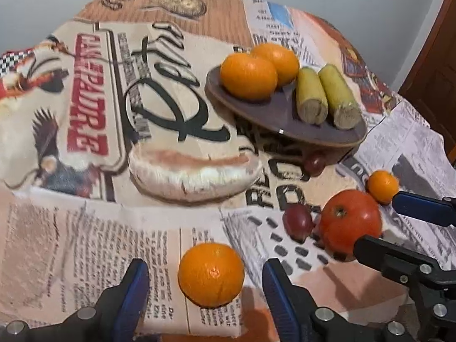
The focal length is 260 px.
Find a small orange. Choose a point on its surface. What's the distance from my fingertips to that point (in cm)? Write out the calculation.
Where the fingertips would meet: at (207, 265), depth ≈ 13.1 cm
Small orange: at (212, 275), depth ≈ 12.8 cm
Forward = object depth - fingertip depth = 12.8 - 13.1 = -0.3 cm
Right of the fingertips ≈ 0.3 cm
Down from the fingertips ≈ 0.5 cm
Total distance = √(forward² + right² + down²) = √((-0.3)² + 0.3² + 0.5²) = 0.7 cm
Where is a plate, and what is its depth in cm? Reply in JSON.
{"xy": [276, 116], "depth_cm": 25.3}
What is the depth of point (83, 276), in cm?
13.1
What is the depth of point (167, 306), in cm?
12.5
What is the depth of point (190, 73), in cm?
28.0
